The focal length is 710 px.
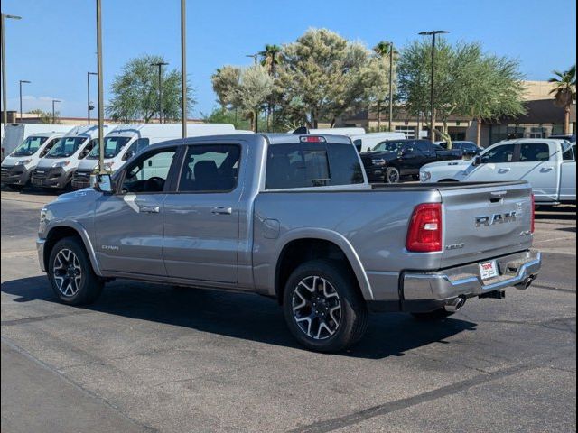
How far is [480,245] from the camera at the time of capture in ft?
19.0

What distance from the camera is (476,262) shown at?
227 inches

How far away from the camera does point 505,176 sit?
1678cm

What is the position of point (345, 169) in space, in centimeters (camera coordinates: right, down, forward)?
(59, -49, 737)

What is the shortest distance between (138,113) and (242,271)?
48.5m

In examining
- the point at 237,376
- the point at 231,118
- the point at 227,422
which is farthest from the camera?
the point at 231,118

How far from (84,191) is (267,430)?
4513 millimetres

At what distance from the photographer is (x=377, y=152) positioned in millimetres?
30281

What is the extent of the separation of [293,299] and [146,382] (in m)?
1.53

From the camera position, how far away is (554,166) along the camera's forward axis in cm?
1639

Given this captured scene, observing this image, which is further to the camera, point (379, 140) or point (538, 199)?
point (379, 140)

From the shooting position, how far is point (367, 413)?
466 centimetres

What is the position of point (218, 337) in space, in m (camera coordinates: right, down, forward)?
(-0.66, 1.14, 6.62)

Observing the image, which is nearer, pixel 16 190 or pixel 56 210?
pixel 56 210

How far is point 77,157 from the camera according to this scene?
27.1 meters

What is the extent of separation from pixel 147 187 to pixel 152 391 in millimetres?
2991

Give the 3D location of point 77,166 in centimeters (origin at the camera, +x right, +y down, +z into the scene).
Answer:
(-800, -189, 2672)

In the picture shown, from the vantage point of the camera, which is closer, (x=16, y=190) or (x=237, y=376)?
(x=237, y=376)

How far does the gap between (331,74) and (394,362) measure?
52791 mm

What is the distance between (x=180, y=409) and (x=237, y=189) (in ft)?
7.84

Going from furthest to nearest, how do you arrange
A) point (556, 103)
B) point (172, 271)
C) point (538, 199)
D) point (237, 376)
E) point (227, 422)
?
point (556, 103) → point (538, 199) → point (172, 271) → point (237, 376) → point (227, 422)

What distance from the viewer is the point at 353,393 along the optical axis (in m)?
5.05

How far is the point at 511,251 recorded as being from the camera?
618 centimetres
